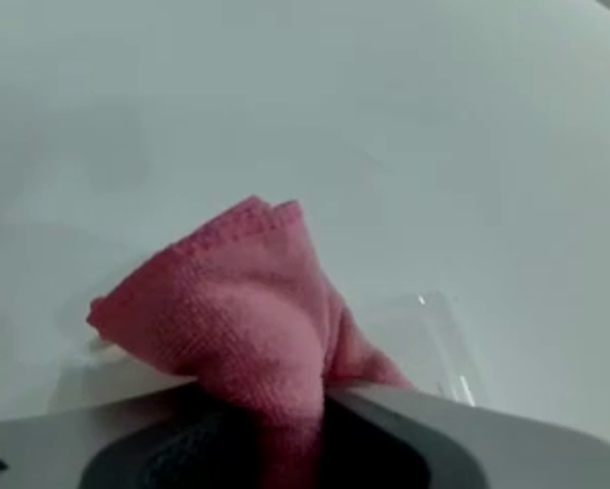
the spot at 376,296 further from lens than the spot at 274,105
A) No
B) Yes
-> A
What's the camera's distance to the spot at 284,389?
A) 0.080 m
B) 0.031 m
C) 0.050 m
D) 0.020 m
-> A
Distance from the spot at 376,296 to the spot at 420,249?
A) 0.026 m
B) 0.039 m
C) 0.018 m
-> B
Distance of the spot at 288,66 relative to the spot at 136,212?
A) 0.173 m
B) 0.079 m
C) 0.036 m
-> A
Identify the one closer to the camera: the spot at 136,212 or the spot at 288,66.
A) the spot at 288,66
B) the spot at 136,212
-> B
